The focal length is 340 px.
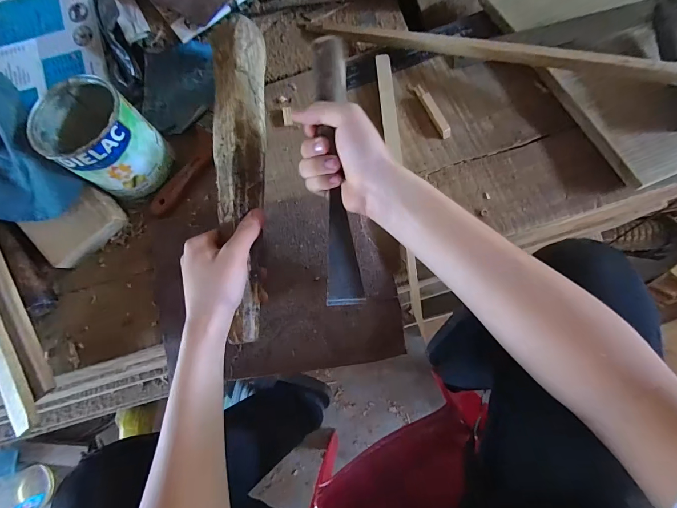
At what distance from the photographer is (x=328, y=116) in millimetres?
297

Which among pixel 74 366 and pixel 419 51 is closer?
pixel 74 366

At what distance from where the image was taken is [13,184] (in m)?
0.400

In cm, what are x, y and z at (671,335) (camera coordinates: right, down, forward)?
(50.9, 12.5, 51.6)

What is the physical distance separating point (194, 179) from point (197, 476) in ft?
1.078

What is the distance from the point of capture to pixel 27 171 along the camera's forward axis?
15.02 inches

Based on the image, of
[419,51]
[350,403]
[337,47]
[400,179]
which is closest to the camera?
[400,179]

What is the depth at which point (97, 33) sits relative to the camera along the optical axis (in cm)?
45.2

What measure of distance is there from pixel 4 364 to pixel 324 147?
42.2cm

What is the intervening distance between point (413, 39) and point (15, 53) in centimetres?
52.9

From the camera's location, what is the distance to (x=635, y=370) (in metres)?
0.225

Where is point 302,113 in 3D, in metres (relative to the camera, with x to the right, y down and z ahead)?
(-0.033, -0.128, 0.309)

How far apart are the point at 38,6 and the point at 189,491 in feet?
2.050

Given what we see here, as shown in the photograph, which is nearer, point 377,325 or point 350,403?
point 377,325

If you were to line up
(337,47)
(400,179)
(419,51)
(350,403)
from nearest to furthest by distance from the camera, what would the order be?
(400,179), (337,47), (419,51), (350,403)

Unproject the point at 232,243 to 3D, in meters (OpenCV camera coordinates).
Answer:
(-0.101, -0.010, 0.323)

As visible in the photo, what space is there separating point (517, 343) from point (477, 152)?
9.19 inches

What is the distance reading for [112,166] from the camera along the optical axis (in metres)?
0.370

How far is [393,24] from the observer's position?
481 mm

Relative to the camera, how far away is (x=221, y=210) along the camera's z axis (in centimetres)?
36.3

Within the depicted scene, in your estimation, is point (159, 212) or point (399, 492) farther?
point (399, 492)

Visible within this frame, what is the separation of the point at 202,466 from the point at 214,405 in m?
0.046

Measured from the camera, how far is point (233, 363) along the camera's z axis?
374 millimetres
